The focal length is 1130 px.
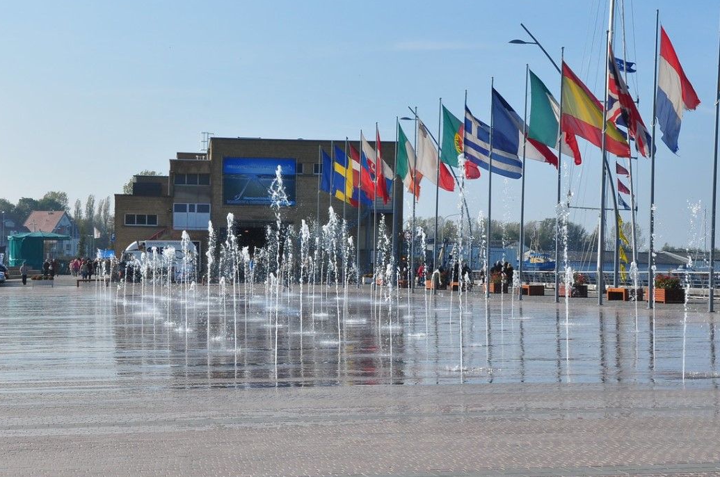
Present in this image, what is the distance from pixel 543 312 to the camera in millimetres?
35437

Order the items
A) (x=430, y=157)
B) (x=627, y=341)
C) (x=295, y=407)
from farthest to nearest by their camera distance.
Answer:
(x=430, y=157)
(x=627, y=341)
(x=295, y=407)

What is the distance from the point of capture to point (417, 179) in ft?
189

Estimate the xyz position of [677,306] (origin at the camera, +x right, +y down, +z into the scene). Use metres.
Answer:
(10.62, 2.30, 38.37)

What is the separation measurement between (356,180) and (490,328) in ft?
127

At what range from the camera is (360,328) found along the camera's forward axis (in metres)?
26.8

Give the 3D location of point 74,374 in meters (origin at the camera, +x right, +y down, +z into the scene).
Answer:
(-3.97, 1.89, 15.61)

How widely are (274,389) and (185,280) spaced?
2358 inches

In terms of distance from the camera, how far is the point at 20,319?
30.4m

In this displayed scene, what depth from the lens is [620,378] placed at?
50.7 feet

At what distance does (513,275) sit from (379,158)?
9785 mm

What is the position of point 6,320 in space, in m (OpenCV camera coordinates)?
(-9.37, 2.18, 29.66)

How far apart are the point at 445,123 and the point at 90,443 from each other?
42602 mm

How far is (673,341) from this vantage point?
2251 cm

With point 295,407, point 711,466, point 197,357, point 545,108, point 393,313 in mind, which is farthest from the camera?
point 545,108

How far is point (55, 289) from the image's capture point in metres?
60.8

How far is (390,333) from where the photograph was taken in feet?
82.1

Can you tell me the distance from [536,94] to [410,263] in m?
15.3

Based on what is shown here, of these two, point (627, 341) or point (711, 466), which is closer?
point (711, 466)

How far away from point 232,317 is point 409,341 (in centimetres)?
1024

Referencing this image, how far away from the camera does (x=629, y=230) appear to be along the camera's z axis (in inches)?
2759

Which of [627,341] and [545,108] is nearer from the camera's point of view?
[627,341]

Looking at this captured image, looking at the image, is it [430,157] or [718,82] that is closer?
[718,82]
